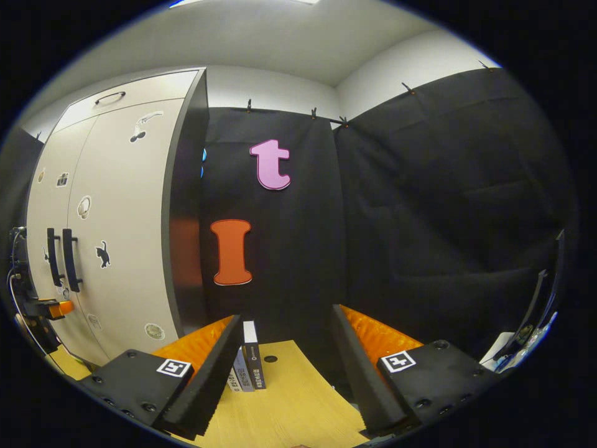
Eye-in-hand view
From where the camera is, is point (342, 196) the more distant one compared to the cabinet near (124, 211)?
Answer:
Yes
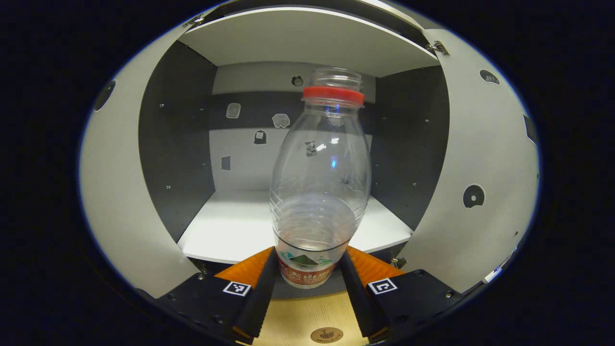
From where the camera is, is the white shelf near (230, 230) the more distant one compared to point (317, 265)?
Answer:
Yes
